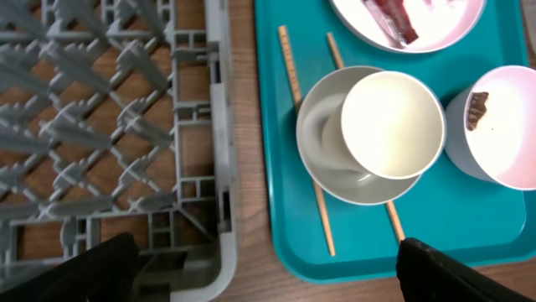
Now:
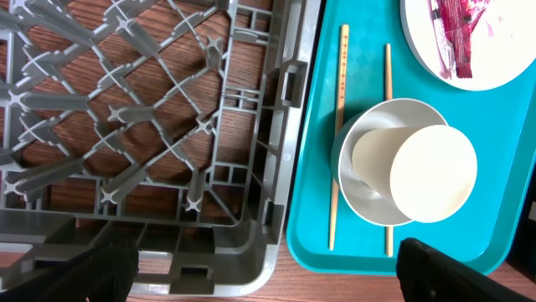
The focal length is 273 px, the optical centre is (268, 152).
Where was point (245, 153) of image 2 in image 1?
[211, 165]
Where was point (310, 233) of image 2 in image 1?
[304, 241]
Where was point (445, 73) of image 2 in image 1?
[395, 44]
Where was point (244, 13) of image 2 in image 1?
[183, 40]
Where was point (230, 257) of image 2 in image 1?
[200, 270]
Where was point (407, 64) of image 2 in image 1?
[355, 46]
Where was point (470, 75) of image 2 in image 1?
[416, 36]
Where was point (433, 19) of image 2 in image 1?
[364, 1]
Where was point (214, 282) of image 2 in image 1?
[171, 290]
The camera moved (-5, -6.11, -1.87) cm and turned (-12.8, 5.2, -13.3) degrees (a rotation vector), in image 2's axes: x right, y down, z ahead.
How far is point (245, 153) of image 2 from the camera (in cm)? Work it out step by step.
Match in image 1: (211, 165)
Lens distortion: small
Corrected for the turn = (211, 165) rotated by (12.8, -5.2, 13.3) degrees = (189, 86)
Disparity in y = 86 - 153 = -67 px
Pixels from centre = 86 - 152 = -66 px
Depth = (focal length · move down - pixels from centre · move ahead) / disparity = (273 · (-6.11) - (-66) · (-1.87)) / (-67) = (-1668.03 - 123.42) / (-67) = -1791.45 / (-67) = 26.7 cm
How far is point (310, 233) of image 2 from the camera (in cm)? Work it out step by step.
Match in image 1: (304, 241)
Lens distortion: small
Corrected for the turn = (304, 241) rotated by (12.8, -5.2, 13.3) degrees = (265, 180)
Disparity in y = 180 - 233 = -53 px
Pixels from centre = 180 - 152 = 28 px
Depth = (focal length · move down - pixels from centre · move ahead) / disparity = (273 · (-6.11) - 28 · (-1.87)) / (-53) = (-1668.03 - (-52.36)) / (-53) = -1615.67 / (-53) = 30.5 cm
